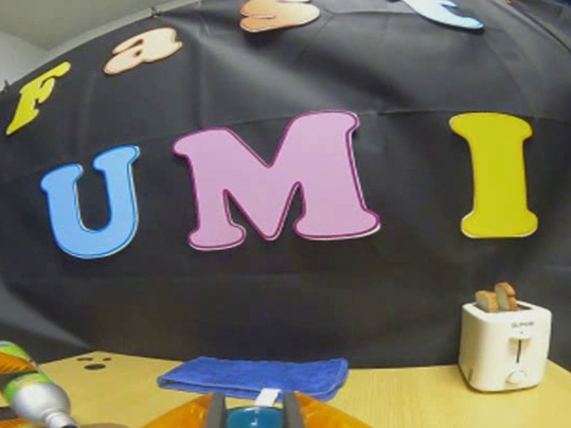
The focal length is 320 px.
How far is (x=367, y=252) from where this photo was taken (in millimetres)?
539

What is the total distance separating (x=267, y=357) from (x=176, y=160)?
50.8 centimetres

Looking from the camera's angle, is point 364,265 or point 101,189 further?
point 101,189

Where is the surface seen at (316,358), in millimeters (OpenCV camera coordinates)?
(67, 320, 578)

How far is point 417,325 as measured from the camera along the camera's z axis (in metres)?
0.513

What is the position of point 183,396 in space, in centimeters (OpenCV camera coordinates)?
(-18.3, 36.9, 47.1)

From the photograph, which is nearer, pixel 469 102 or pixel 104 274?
pixel 469 102

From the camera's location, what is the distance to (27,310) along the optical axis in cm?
78.7

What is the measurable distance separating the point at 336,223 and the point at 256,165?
18.5 centimetres

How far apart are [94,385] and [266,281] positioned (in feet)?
1.602

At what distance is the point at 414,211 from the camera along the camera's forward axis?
1.678 ft

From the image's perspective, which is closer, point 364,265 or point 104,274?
point 364,265

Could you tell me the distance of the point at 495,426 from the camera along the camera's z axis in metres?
0.239

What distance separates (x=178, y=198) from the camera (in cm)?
63.9

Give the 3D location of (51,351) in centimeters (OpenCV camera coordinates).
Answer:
(-78.8, 47.2, 76.0)

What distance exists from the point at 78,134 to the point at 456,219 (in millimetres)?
889

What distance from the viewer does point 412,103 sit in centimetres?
50.2

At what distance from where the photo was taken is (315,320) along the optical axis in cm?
57.5

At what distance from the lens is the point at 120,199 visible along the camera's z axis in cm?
67.9

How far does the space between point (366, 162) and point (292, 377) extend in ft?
1.484

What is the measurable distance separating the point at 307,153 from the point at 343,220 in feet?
0.486
